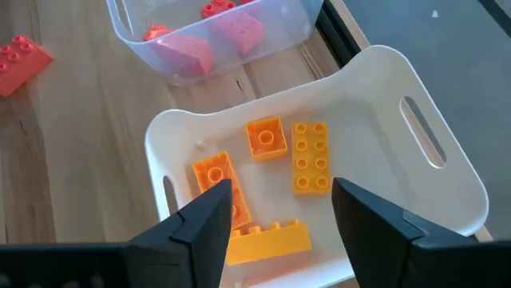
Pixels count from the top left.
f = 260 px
Suppose the red block at pixel (24, 59) is pushed on its left side, camera view. Does it slide toward the yellow block at pixel (309, 133)?
(A) yes
(B) no
(A) yes
If this image were projected onto a thin screen and watched from in front of the screen, would the red block at pixel (24, 59) appear to the right or left of the yellow block at pixel (309, 133)?
(A) right
(B) left
(B) left
